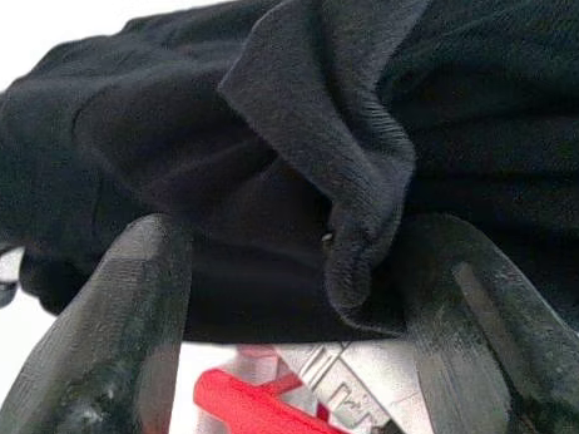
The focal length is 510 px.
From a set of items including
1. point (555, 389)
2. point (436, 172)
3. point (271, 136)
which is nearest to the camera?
point (555, 389)

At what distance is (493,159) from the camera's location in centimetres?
9.7

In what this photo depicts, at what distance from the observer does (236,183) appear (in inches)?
4.36

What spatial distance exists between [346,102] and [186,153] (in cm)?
5.9

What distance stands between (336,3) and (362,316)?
0.053 meters

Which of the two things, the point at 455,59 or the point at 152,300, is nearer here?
the point at 152,300

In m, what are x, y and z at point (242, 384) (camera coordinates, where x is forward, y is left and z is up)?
(0.968, 0.090, -0.316)

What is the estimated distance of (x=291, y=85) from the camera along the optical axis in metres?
0.078

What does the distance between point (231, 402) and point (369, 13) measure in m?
0.945

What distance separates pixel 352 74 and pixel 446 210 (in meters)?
0.041

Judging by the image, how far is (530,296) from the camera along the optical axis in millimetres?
70

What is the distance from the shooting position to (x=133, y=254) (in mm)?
75

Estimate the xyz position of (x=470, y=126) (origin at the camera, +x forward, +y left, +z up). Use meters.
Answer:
(0.098, -0.034, 0.017)

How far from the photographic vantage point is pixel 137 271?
0.071 meters

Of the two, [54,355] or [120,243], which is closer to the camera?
[54,355]

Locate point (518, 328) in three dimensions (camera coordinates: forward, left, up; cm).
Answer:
(6.5, -2.8, -1.4)

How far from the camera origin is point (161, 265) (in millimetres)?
75

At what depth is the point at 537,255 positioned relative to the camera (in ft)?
0.327

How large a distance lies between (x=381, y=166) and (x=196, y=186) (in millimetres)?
54

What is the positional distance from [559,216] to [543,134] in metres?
0.015

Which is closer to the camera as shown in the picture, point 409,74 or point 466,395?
point 466,395

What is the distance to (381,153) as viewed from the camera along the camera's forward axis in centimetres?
7.7

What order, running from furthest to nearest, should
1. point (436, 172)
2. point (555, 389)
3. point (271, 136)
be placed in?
point (436, 172) → point (271, 136) → point (555, 389)
